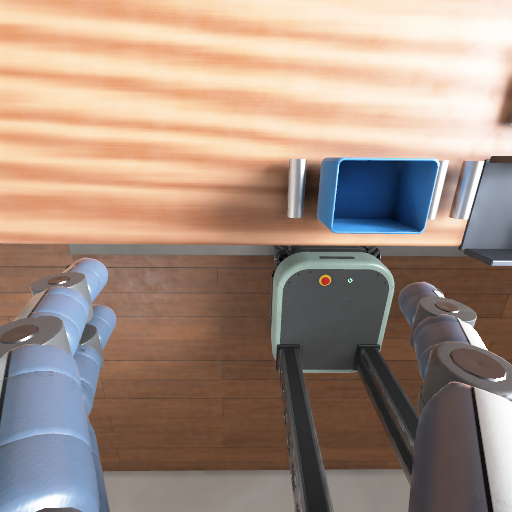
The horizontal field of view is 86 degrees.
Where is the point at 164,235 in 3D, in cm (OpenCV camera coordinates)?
(-15.5, -3.5, 46.1)

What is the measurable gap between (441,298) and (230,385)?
1678 millimetres

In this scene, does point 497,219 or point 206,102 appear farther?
point 497,219

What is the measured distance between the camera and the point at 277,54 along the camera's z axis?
376mm

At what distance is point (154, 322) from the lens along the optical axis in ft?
4.743

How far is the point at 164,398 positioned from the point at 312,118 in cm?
173.0

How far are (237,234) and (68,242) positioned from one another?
0.944 ft

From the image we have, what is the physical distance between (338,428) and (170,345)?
118.2 cm

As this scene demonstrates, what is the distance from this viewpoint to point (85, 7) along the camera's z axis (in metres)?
0.355

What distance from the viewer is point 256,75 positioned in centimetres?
38.4

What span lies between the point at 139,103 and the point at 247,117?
15.7 centimetres

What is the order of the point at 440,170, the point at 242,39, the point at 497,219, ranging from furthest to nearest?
the point at 497,219, the point at 440,170, the point at 242,39

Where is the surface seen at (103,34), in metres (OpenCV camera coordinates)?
(-0.204, -0.297, 0.365)

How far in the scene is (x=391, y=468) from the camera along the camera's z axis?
6.111 feet

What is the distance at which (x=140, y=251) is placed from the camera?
1.292 meters

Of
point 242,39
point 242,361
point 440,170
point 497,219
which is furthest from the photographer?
point 242,361

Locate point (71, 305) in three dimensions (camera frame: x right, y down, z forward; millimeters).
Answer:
(-57, 15, 85)

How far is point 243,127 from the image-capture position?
15.99 inches

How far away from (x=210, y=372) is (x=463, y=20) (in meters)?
1.640

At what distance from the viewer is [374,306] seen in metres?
1.118

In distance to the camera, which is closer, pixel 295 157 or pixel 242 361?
pixel 295 157

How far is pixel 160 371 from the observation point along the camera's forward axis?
1.556 metres

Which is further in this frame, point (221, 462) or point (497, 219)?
point (221, 462)
